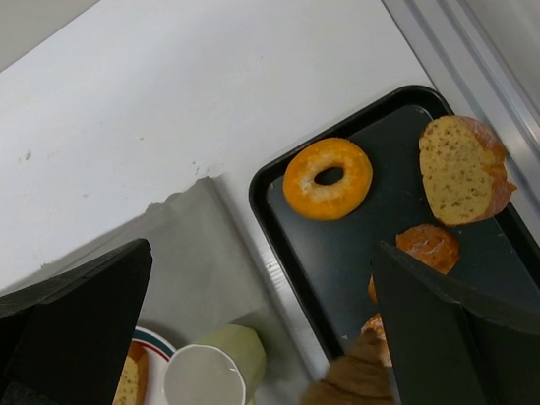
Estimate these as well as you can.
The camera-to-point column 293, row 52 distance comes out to 0.47 m.
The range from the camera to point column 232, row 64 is 0.49 m.
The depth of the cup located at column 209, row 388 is 0.36 m.
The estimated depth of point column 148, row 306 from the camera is 0.49 m.
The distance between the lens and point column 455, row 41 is 0.43 m.
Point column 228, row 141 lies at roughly 0.49 m from the camera.
